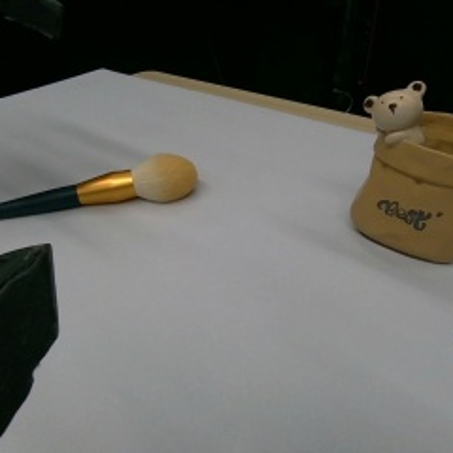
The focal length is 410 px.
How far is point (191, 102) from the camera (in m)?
0.536
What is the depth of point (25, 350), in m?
0.073
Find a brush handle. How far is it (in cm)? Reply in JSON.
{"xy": [51, 201], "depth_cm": 32.6}
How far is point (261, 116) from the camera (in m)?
0.490
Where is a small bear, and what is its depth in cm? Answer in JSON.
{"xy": [393, 108], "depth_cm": 23.6}
